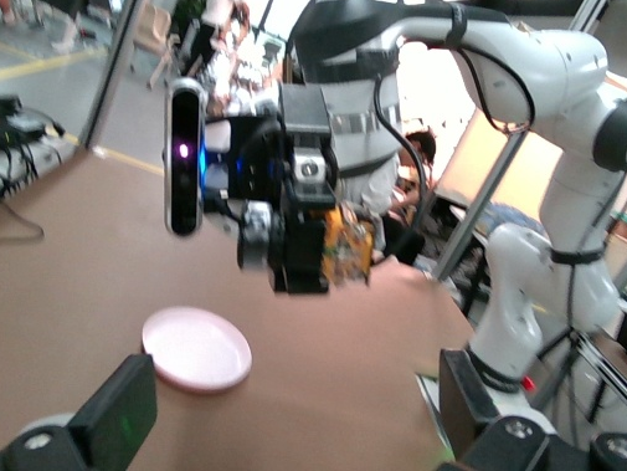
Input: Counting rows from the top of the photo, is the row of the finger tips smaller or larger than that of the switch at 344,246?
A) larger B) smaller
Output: A) larger
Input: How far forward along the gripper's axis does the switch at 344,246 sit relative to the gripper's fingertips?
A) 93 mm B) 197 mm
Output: B) 197 mm
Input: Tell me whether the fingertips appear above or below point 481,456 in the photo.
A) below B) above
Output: B) above
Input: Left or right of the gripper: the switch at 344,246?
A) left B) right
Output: B) right
